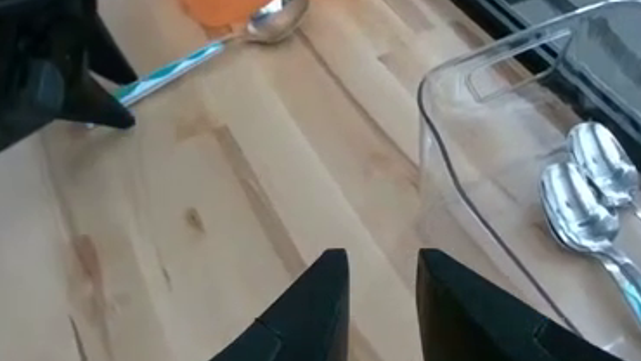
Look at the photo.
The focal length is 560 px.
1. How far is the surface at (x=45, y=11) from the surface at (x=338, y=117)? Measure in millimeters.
196 mm
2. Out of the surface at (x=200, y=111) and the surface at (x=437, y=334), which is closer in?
The surface at (x=437, y=334)
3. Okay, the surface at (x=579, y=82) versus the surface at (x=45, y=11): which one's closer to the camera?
The surface at (x=45, y=11)
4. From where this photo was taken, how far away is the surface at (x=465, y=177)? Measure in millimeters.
370 mm
